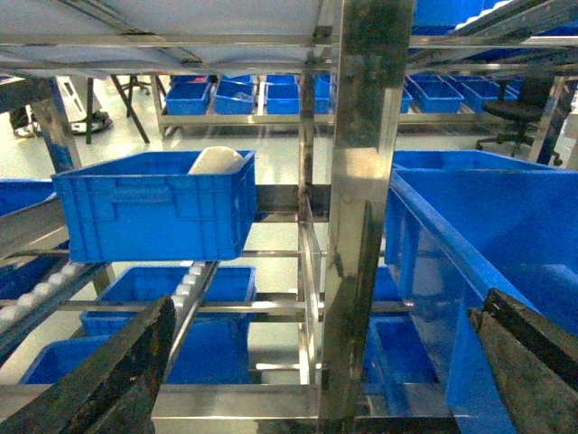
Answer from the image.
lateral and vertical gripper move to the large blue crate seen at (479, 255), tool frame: Right by 13.8 centimeters, down by 10.2 centimeters.
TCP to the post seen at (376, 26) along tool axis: 14.1 centimeters.
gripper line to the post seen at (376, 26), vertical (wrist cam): Up by 6.3 centimeters.
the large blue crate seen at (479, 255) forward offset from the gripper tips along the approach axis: 16.7 centimeters.
